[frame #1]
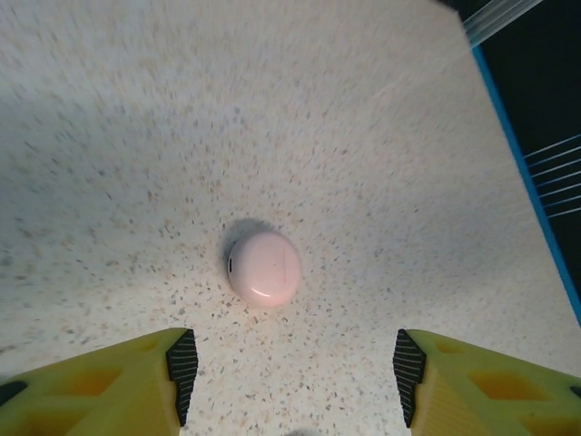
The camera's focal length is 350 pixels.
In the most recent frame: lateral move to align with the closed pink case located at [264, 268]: 2 centimetres left
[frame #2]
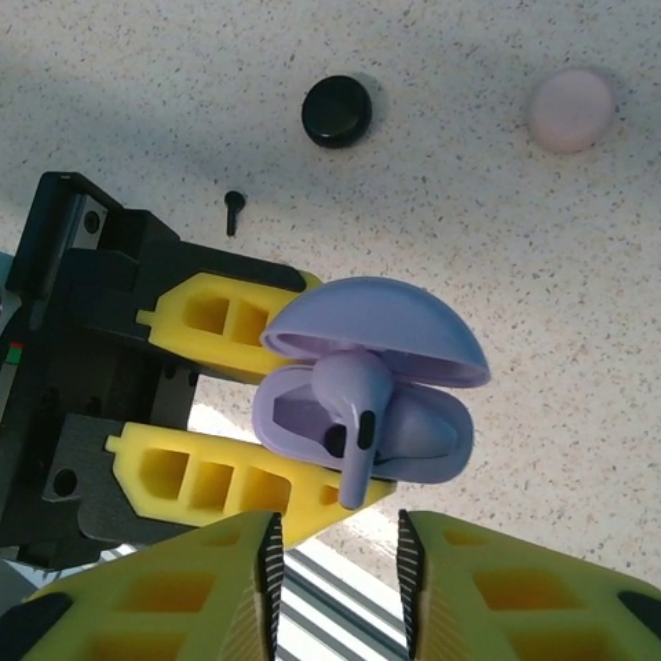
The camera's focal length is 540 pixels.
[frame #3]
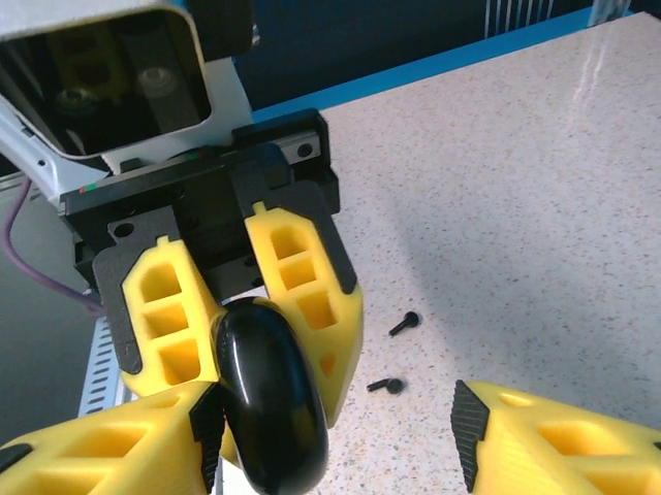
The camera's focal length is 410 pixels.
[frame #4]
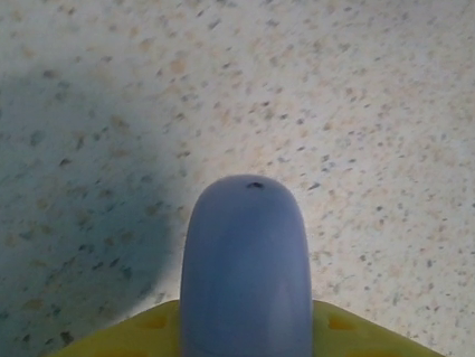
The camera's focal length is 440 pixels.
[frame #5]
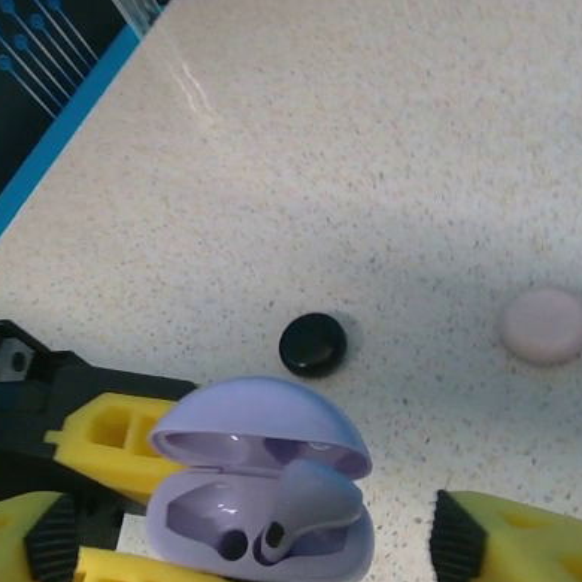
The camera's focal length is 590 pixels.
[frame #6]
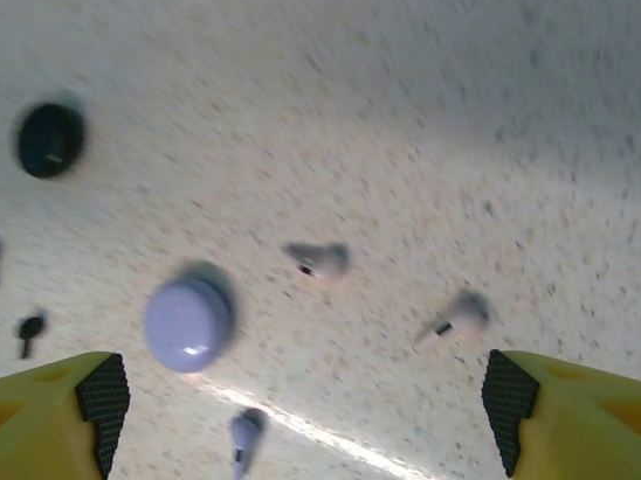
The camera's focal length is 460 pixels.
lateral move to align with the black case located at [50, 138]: 15 centimetres left
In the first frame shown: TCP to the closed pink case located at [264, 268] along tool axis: 11 centimetres
